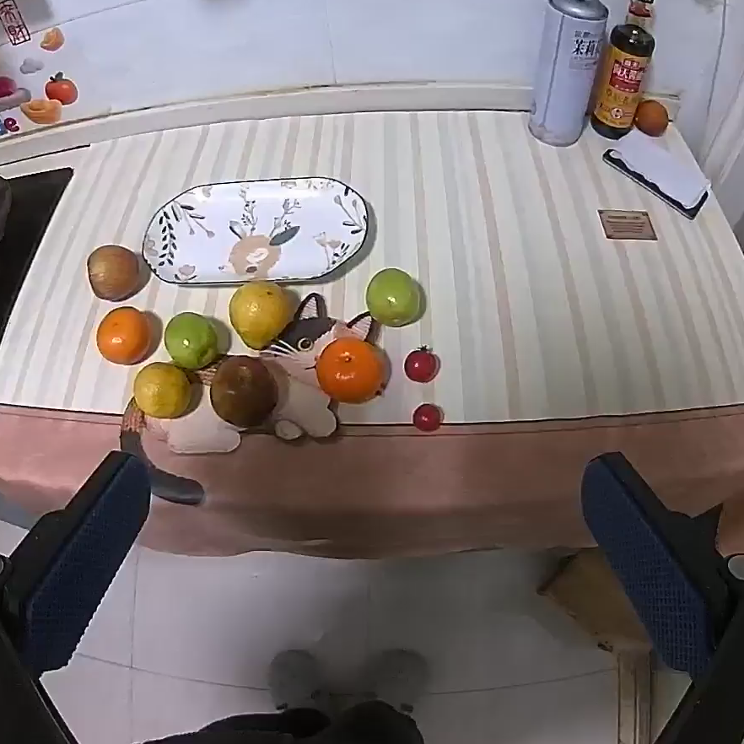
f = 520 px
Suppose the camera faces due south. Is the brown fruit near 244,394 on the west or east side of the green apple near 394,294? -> east
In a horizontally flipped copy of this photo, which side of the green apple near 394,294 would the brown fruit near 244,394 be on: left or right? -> right
